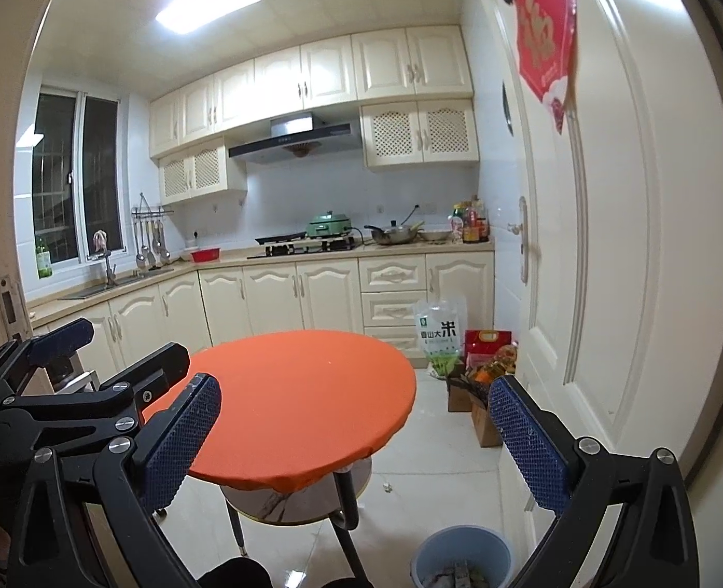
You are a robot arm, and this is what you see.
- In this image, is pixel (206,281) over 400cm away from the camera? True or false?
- False
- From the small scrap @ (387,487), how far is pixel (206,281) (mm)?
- 1901mm
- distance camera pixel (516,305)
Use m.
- 1.385m
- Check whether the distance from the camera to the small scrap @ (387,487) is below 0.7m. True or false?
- False
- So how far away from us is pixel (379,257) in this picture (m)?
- 1.939m
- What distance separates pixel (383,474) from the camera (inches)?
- 46.6in
